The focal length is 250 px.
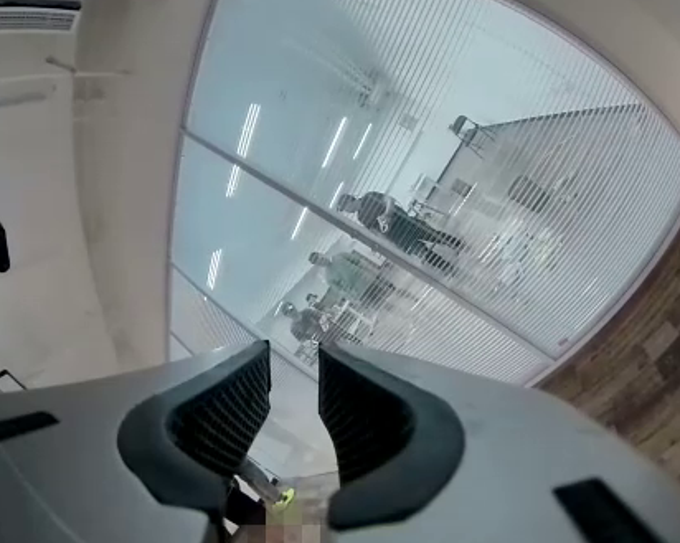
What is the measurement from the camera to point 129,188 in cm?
139.5

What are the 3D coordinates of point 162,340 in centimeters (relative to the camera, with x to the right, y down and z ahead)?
(-184.9, 83.7, 229.2)

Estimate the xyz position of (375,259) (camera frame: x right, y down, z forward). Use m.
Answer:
(0.154, -0.048, 1.096)

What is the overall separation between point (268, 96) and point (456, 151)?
803 millimetres

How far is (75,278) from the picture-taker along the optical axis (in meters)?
1.650

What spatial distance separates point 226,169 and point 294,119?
0.467 meters

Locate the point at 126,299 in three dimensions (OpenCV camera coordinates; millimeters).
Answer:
(-2197, 408, 2074)

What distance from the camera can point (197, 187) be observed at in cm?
123.3

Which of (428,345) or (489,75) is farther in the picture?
(428,345)

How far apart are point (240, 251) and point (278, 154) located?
61.7cm

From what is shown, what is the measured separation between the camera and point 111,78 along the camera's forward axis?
973 millimetres

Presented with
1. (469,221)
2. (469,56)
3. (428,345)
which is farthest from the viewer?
(428,345)

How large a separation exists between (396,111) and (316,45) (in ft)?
1.393

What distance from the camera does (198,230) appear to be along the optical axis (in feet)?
4.542

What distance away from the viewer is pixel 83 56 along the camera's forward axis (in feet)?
2.300

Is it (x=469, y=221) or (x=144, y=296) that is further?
(x=144, y=296)

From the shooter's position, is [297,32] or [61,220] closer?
[297,32]

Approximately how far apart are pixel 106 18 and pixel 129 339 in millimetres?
3341

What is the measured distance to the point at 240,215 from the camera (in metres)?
1.220

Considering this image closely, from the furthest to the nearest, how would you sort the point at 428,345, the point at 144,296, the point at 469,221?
the point at 144,296
the point at 428,345
the point at 469,221

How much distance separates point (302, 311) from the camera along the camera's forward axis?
1.379m

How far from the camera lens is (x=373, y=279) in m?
1.147

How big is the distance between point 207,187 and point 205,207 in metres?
0.128
